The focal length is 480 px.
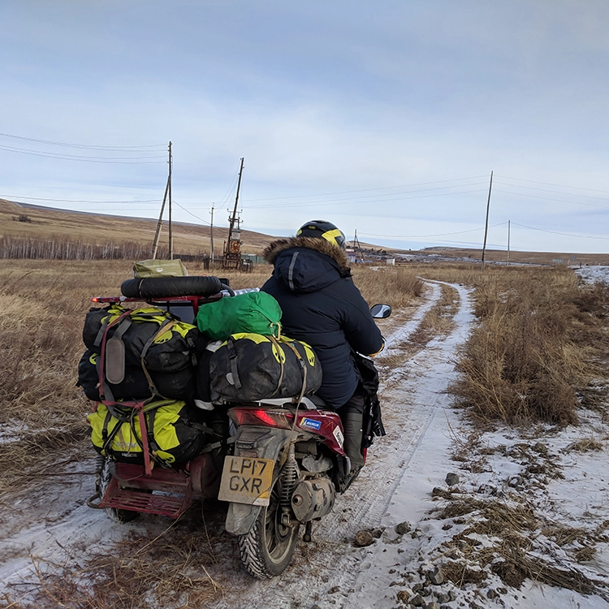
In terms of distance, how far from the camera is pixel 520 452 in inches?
176

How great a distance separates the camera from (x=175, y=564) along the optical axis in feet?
9.20

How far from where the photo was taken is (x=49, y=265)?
127ft

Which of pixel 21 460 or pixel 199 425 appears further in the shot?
pixel 21 460

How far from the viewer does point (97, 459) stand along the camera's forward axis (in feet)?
10.7

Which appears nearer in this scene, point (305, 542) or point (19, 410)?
point (305, 542)

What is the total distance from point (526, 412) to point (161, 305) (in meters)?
4.16

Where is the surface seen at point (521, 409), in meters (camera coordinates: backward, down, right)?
(-5.44, 1.20, 2.48)

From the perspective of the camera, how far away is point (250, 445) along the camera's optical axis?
260 centimetres

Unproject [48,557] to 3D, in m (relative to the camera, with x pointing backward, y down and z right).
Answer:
(-2.82, 1.50, -1.52)

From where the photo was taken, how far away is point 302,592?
2656 millimetres

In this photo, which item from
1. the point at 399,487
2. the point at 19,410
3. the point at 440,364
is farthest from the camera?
the point at 440,364

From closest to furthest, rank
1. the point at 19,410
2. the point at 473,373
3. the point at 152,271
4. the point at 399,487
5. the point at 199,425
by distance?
the point at 199,425, the point at 152,271, the point at 399,487, the point at 19,410, the point at 473,373

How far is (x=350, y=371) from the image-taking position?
3330mm

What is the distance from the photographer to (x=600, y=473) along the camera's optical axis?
3928 mm

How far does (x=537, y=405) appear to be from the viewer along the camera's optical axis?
17.9 ft

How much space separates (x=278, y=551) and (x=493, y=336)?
5.83 meters

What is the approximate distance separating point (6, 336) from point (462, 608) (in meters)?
6.99

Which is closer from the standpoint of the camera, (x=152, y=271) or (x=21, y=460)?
(x=152, y=271)

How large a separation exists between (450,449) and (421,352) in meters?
4.70

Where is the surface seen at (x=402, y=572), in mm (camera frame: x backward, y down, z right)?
(-2725, 1537, 560)

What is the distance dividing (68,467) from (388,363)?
5.57m

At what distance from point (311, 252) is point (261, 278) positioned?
91.4 ft
